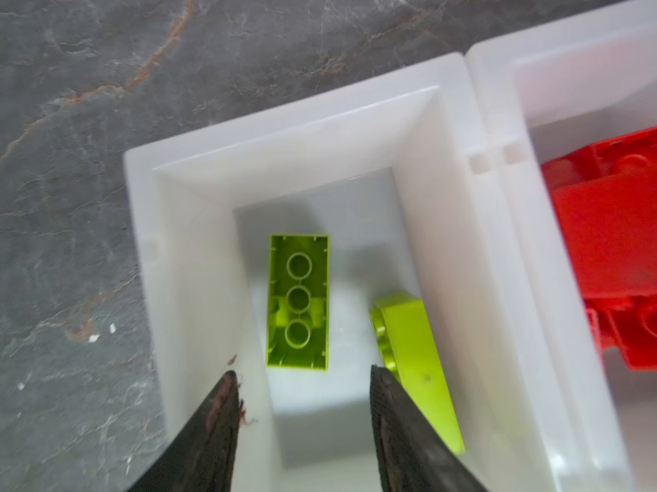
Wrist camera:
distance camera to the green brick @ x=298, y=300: 144 mm
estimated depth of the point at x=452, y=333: 133 mm
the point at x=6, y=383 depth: 169 mm
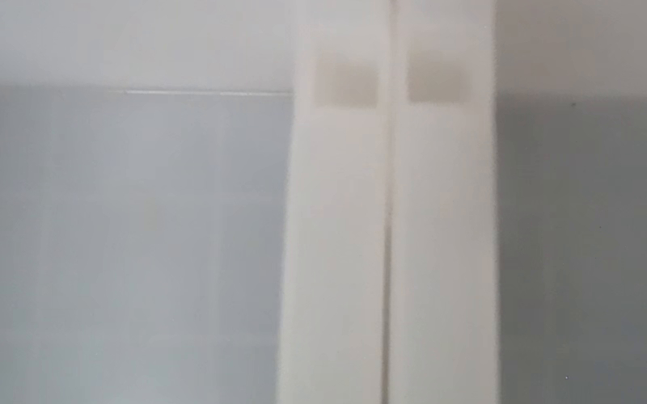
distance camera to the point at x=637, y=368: 131 mm
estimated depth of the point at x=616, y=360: 131 mm
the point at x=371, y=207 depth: 61 mm
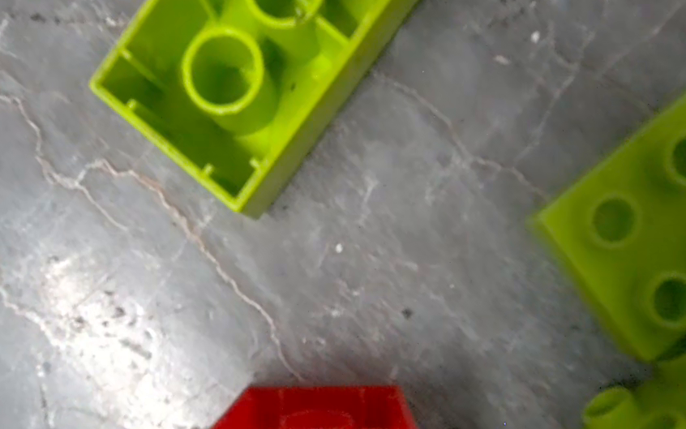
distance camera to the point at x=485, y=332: 107 mm
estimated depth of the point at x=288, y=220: 110 mm
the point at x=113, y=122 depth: 112 mm
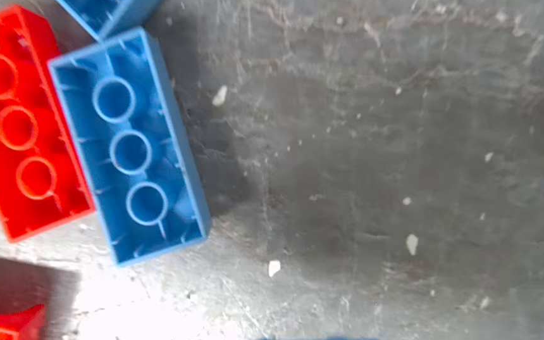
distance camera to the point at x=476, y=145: 156 mm
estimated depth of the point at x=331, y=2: 150 mm
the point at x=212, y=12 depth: 149 mm
